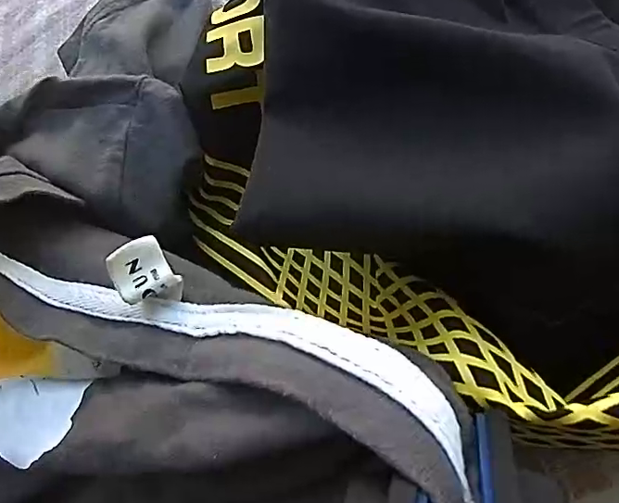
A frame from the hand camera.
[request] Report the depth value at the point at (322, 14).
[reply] 6.0in
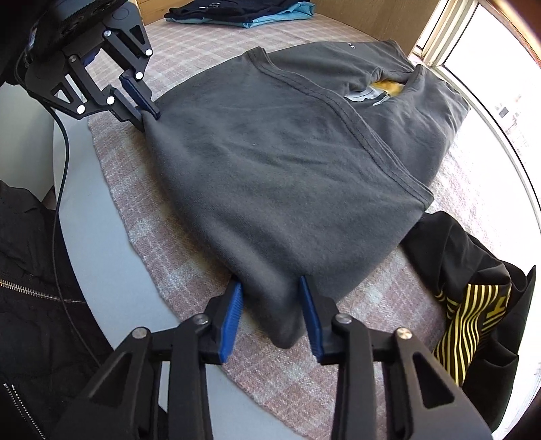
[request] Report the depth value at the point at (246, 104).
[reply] 6.7in
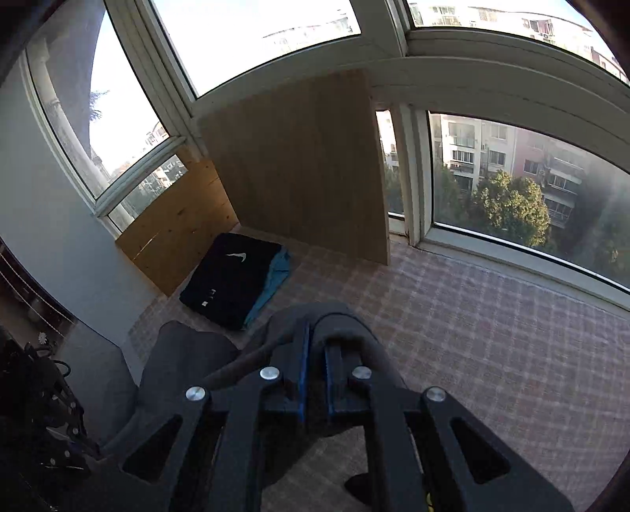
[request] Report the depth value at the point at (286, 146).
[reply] 19.1in
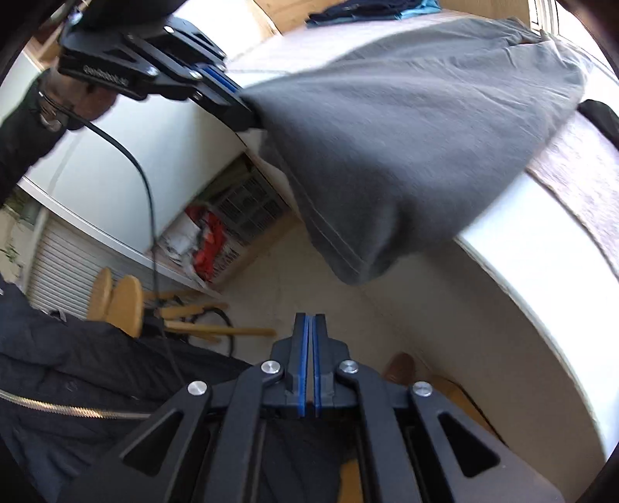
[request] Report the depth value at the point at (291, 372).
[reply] 2.9in
